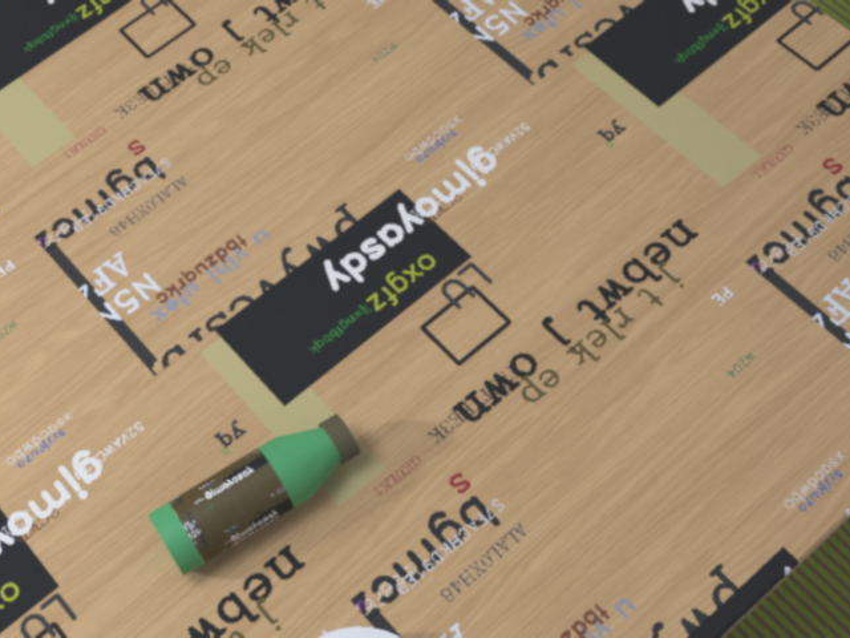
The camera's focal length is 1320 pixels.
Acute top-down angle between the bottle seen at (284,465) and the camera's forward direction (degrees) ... 57
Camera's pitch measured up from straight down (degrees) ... 27
